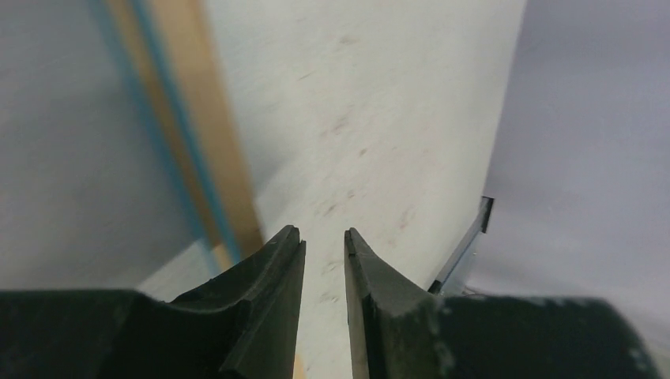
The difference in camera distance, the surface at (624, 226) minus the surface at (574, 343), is 47cm.
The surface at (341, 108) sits 18cm from the camera.
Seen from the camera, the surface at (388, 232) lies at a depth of 30cm.
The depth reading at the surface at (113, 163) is 10cm.
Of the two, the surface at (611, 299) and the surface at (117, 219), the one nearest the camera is the surface at (117, 219).
